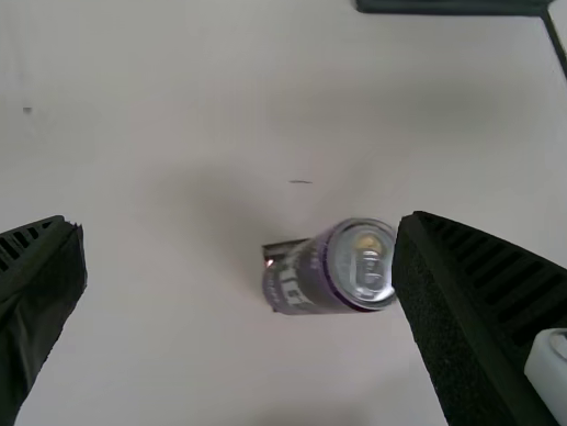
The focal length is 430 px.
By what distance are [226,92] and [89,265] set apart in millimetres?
206

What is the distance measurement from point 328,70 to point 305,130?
0.080 meters

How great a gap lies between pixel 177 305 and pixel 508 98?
1.521 ft

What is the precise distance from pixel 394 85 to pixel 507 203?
0.186 metres

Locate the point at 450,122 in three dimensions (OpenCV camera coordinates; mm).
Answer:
(193, -105, 496)

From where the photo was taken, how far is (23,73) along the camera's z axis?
0.368m

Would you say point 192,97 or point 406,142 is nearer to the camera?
point 192,97

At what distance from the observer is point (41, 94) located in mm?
368

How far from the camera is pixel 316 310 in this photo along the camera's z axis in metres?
0.300

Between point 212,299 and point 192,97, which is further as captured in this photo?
point 192,97

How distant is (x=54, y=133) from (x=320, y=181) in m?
0.250

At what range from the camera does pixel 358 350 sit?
1.314 feet

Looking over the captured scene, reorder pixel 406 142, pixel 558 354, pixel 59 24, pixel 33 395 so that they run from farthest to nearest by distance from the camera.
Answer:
1. pixel 406 142
2. pixel 59 24
3. pixel 33 395
4. pixel 558 354

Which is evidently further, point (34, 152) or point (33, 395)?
point (34, 152)

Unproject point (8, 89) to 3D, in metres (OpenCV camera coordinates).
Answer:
(-0.243, -0.109, 0.361)

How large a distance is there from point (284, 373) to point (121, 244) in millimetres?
179

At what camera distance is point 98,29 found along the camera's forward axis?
398 mm

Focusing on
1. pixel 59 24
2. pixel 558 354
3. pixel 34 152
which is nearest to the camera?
pixel 558 354

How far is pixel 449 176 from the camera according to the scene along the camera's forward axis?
1.565 feet

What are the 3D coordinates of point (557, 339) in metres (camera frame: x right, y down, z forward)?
(0.043, 0.020, 0.069)

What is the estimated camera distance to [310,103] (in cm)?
44.8

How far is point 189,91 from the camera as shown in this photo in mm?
411

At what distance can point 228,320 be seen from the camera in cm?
37.3
